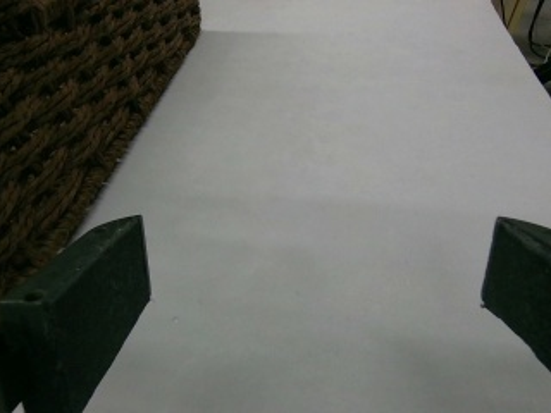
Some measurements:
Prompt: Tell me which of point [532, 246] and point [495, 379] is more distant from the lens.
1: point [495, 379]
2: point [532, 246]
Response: 1: point [495, 379]

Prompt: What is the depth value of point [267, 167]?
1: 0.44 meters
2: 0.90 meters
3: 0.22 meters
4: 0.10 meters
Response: 3: 0.22 meters

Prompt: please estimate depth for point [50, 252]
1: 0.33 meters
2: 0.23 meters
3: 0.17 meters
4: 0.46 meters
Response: 3: 0.17 meters

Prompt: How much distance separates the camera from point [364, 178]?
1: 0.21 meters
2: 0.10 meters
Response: 1: 0.21 meters

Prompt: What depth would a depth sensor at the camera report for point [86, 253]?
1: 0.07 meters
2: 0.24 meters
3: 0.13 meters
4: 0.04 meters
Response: 1: 0.07 meters

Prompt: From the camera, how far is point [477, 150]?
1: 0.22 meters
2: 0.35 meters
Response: 1: 0.22 meters

